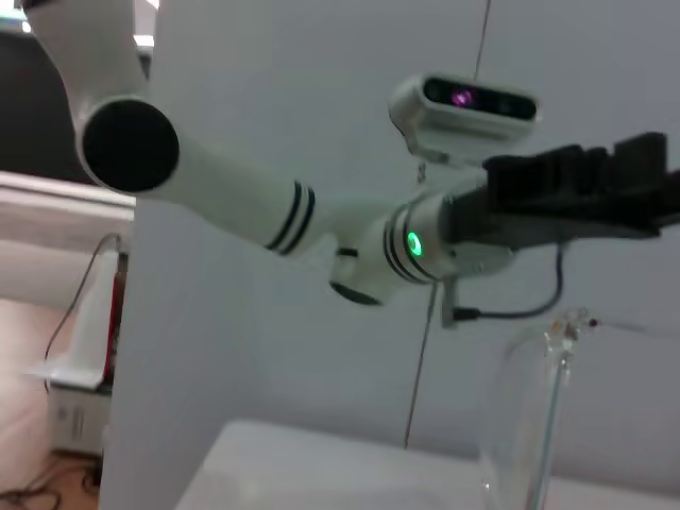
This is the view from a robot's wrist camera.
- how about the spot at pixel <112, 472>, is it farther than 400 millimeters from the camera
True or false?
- true
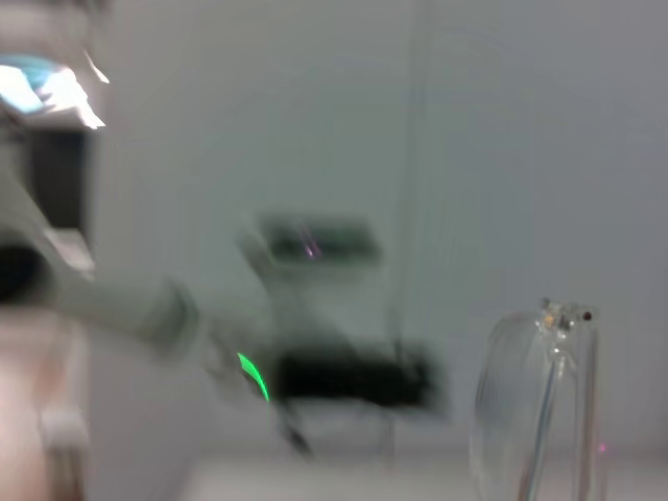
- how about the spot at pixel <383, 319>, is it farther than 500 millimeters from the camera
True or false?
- true
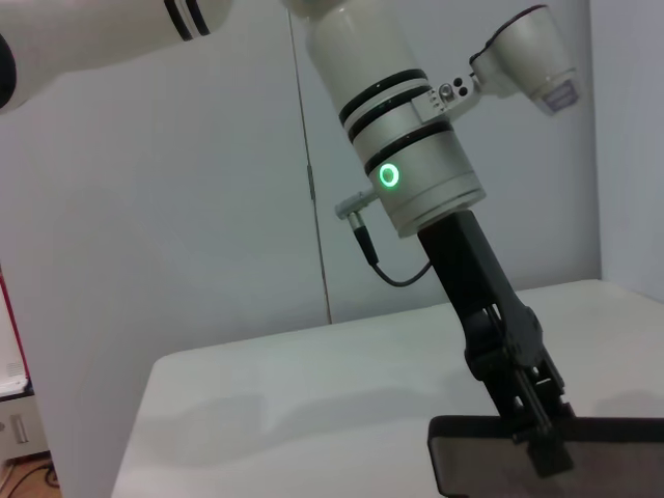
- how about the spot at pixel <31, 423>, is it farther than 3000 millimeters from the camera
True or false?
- false
